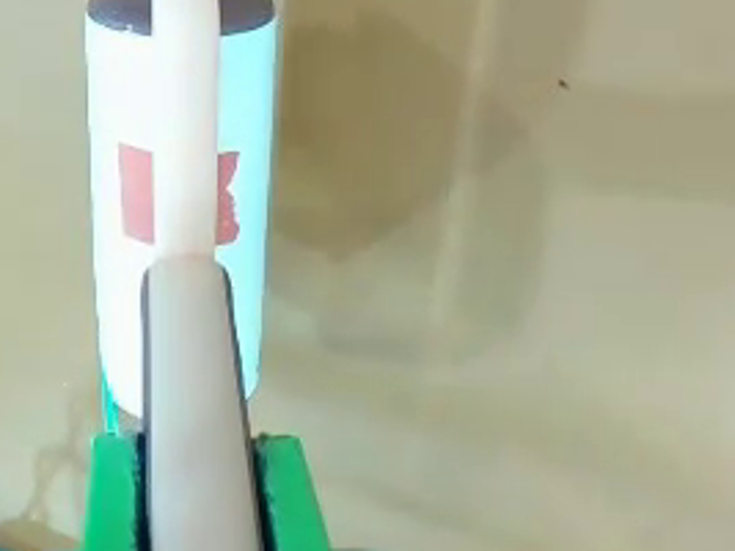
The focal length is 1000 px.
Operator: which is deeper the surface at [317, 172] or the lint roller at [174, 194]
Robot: the surface at [317, 172]
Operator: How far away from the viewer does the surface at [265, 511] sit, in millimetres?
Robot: 132 millimetres
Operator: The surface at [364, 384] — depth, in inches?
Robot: 11.6 inches
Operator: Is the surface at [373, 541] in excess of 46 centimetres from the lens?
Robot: nope
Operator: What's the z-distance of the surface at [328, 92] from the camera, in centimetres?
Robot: 25.7 centimetres
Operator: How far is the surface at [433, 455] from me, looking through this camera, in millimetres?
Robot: 297 millimetres
